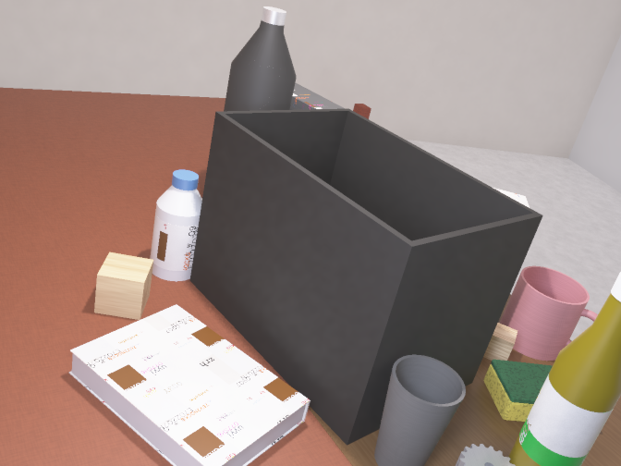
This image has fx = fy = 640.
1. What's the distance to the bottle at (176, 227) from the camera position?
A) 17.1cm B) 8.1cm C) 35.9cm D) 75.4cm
D
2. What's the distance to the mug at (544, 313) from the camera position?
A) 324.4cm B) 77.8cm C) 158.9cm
B
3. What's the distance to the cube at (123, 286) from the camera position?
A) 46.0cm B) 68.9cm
B
